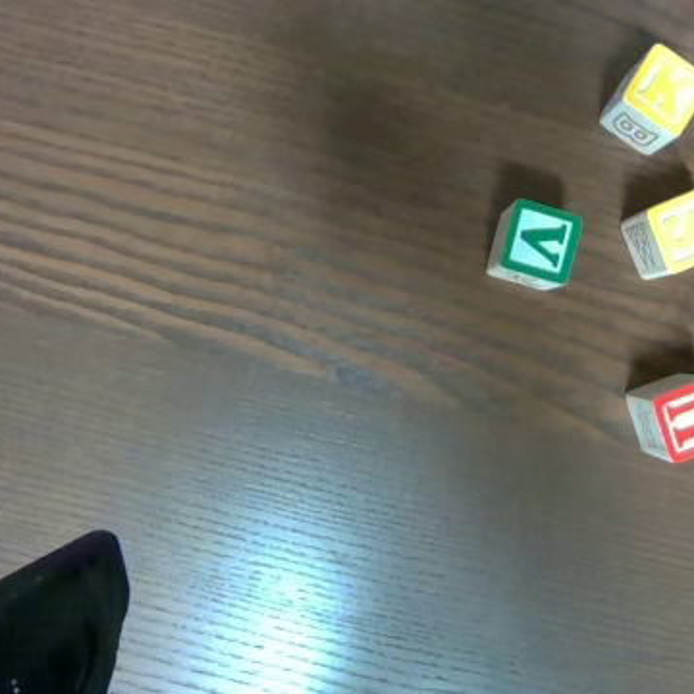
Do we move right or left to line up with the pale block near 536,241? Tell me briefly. Right, judging by the image.
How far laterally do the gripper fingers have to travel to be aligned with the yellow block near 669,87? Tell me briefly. Maybe 106 mm to the right.
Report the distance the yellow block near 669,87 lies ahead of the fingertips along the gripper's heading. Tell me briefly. That'd be 218 mm.
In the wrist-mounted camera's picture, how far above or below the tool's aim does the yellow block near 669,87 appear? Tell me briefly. Roughly 55 mm up.
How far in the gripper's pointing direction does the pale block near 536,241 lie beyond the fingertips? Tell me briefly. Approximately 185 mm.
